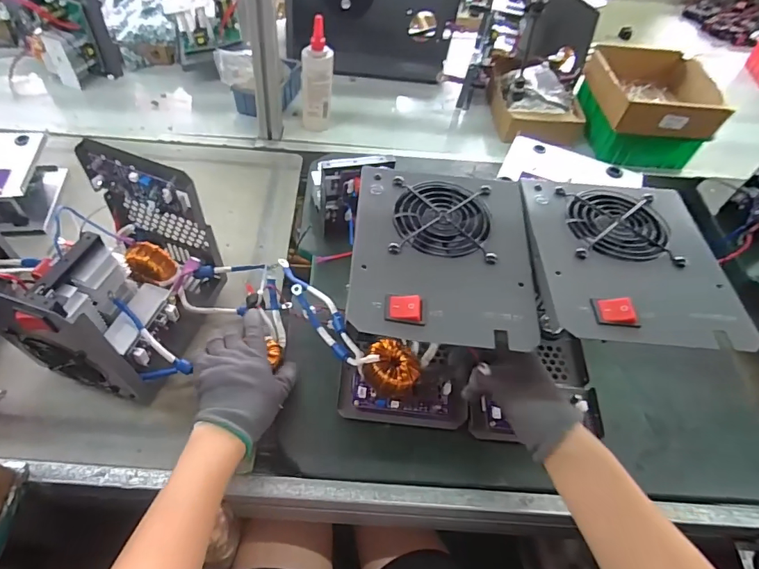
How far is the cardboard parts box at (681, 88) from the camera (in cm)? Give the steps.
Opposite edges: (590, 88), (725, 99)
True span ≈ 24.2 cm
Span in pixels = sqrt((725 - 590)^2 + (99 - 88)^2) = 135 px
Focal length ≈ 440 px
Distance from the camera = focal length * true span / span in pixels = 440 * 24.2 / 135 = 78.9 cm
